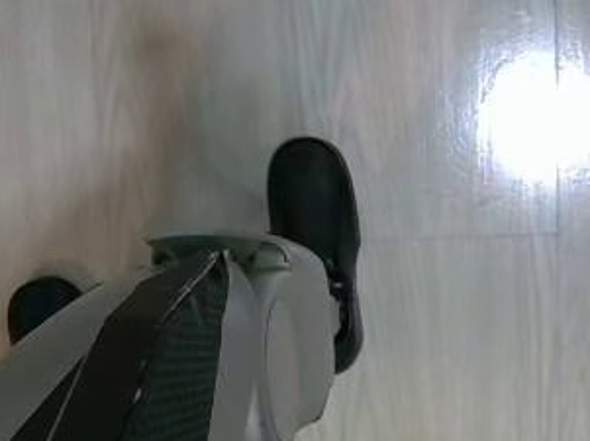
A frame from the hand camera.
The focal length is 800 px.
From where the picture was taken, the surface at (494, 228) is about 64.3 centimetres away.
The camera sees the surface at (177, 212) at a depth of 67.2 centimetres.
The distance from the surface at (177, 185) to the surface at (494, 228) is 26.3 centimetres.
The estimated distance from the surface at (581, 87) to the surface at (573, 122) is 2.9 centimetres.
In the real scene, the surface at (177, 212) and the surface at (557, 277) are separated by 31.8 centimetres, point to point.
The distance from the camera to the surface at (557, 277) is 64.1 centimetres.
